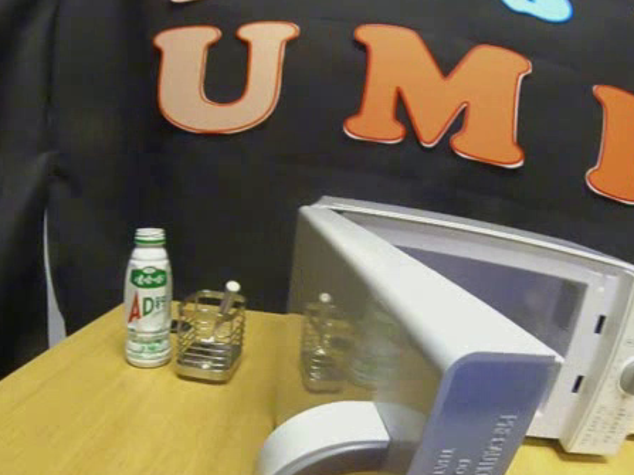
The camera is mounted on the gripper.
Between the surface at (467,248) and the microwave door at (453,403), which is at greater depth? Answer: It would be the surface at (467,248).
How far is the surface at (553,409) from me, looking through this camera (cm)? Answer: Maybe 44.8 centimetres.
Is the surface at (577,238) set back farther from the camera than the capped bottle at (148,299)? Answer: yes
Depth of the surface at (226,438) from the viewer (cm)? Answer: Estimated at 39.7 centimetres.
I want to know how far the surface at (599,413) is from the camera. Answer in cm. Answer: I'd say 41.2 centimetres.
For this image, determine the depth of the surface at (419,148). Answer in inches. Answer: It's roughly 33.8 inches from the lens.
